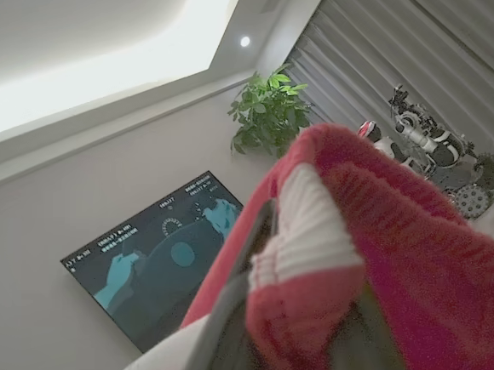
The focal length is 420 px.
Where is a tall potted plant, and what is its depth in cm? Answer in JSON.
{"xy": [269, 110], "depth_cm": 339.1}
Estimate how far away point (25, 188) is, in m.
2.479
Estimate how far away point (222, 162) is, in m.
3.330
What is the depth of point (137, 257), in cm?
249.6
